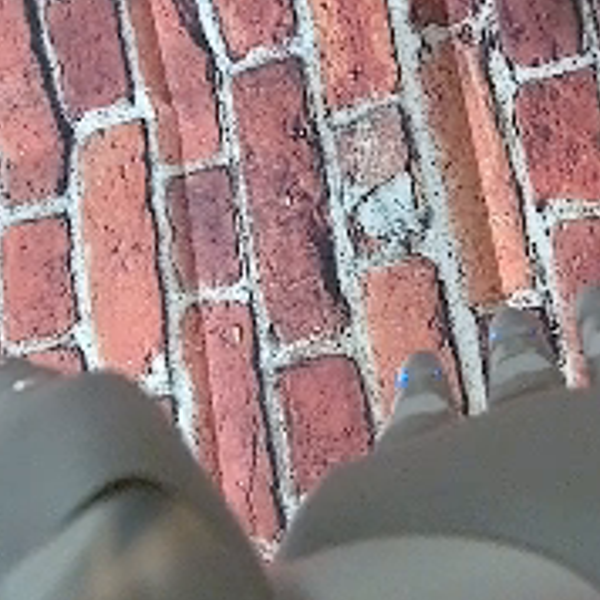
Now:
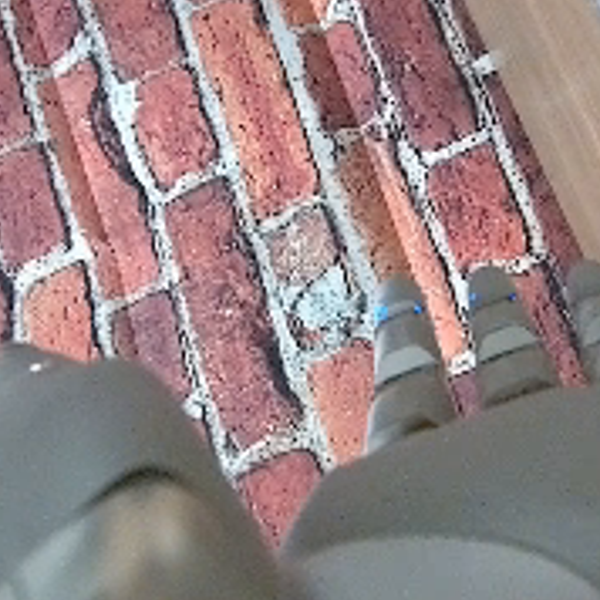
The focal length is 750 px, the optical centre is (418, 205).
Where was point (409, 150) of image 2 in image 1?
[501, 61]
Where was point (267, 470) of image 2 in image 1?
[309, 369]
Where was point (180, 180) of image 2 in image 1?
[252, 52]
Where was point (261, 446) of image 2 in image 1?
[305, 344]
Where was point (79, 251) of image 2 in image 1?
[141, 108]
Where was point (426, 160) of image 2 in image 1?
[518, 76]
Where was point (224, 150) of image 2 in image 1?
[302, 27]
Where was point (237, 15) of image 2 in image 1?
out of view
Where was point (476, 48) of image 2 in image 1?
out of view
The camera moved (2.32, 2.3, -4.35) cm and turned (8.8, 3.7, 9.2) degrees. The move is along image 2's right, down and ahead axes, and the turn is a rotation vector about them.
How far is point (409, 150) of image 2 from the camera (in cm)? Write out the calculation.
Match in image 1: (501, 61)
Lens distortion: small, but non-square pixels can throw off triangulation
Estimated depth ≈ 59.4 cm
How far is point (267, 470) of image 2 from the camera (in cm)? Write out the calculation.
Match in image 1: (309, 369)
Lens distortion: small, but non-square pixels can throw off triangulation
Estimated depth ≈ 54.8 cm
